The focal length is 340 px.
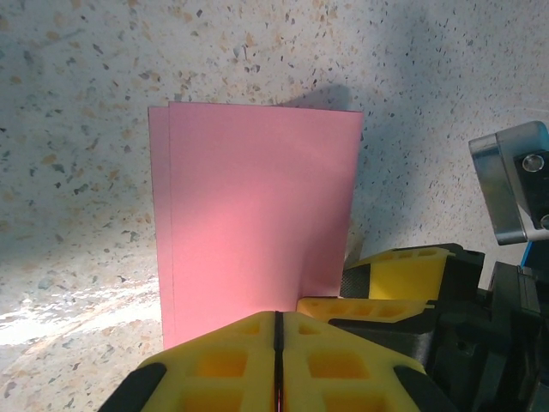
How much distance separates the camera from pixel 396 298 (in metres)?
0.186

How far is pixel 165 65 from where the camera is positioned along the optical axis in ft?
0.333

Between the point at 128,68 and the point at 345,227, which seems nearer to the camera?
the point at 128,68

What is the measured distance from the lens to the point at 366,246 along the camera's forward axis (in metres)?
0.208

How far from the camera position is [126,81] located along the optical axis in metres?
0.096

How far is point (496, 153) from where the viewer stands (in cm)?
11.3

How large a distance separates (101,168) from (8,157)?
22 mm

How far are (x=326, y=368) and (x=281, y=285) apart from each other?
0.278 ft

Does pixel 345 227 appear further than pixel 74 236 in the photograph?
Yes

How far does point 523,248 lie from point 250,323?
57.8 cm

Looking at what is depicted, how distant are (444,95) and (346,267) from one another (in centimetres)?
13.0

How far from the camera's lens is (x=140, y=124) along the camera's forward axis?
102 mm

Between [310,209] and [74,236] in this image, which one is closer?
[74,236]

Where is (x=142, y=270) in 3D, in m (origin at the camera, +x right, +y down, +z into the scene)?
(-0.046, 0.023, 0.116)

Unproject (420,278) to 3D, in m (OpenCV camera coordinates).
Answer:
(0.078, 0.039, 0.177)

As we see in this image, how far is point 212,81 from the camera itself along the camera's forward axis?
11.3cm

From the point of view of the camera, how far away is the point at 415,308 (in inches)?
4.90

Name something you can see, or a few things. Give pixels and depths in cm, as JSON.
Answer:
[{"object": "worktop", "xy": [86, 69], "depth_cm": 8.9}]
